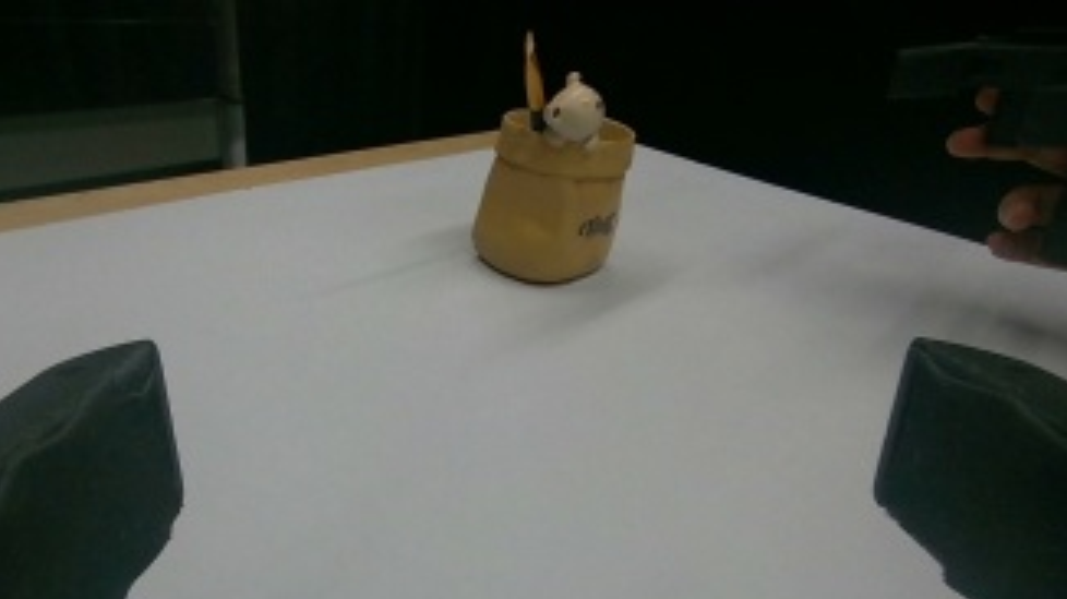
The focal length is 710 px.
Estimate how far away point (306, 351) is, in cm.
31.1
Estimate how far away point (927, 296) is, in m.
0.45
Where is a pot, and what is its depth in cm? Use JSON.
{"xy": [554, 191], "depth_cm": 37.0}
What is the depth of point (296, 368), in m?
0.30
